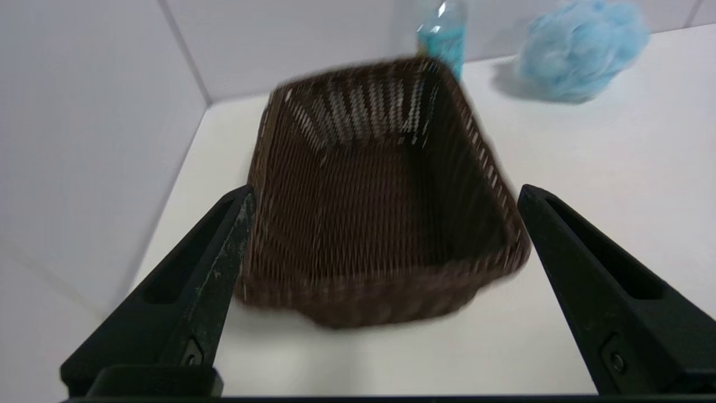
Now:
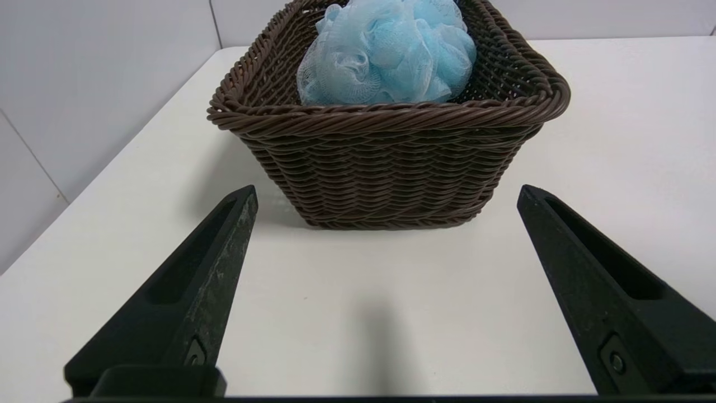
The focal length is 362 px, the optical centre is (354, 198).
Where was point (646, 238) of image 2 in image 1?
hidden
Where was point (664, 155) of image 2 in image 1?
[635, 202]
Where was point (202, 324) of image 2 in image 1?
on the gripper
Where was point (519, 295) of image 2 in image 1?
[507, 382]
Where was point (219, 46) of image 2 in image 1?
[208, 103]
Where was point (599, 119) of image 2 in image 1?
[577, 162]
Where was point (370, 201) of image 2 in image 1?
[375, 316]
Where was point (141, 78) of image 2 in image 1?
[148, 175]
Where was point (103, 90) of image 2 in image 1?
[120, 206]
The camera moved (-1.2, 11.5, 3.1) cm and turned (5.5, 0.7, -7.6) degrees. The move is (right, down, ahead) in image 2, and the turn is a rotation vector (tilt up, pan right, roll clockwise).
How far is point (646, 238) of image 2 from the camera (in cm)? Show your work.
Match in image 1: hidden, so can't triangulate
Depth by eye ≈ 25.7 cm
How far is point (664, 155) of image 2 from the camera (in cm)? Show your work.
Match in image 1: (635, 202)
Lens distortion: small
With the camera's turn undone = (635, 202) rotated by (-5.5, -0.7, 7.6) degrees = (626, 274)
Parallax in y = 274 − 155 = 119 px
Pixels from centre = 274 − 198 = 76 px
Depth = (focal length × move down − pixels from centre × move ahead) ÷ parallax = (362 × 11.5 − 76 × 3.1) ÷ 119 = (4163 − 235.6) ÷ 119 = 3927.4 ÷ 119 = 33.0 cm
